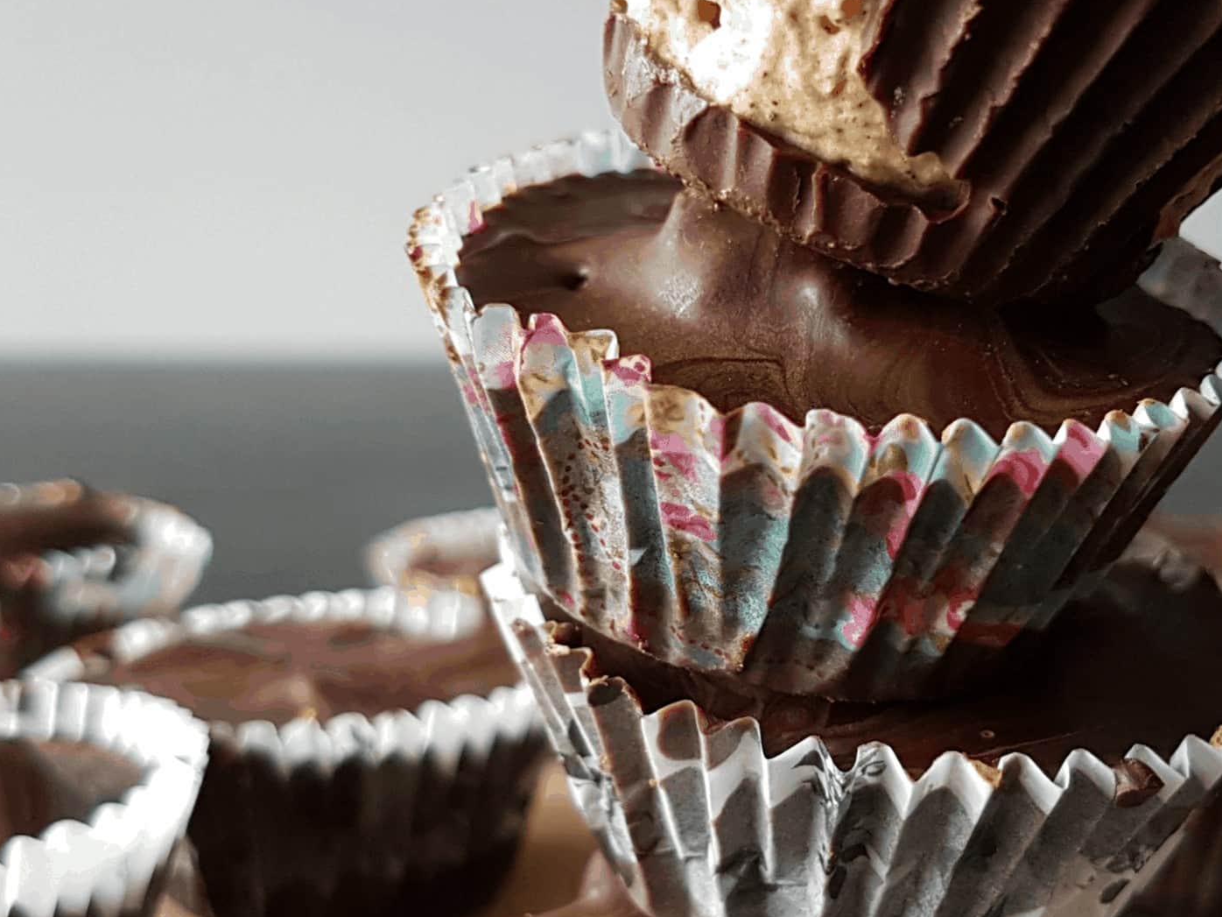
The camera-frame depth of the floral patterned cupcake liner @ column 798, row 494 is 9 in.
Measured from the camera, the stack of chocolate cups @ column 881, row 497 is 9 in away.
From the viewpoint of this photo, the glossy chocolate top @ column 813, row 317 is 9 in away.
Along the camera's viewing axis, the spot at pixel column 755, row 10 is 9 in out.
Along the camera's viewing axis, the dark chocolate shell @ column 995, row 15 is 8 in out.
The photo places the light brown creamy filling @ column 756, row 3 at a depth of 9 in.
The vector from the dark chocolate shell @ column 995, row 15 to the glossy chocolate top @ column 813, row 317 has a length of 1 in.
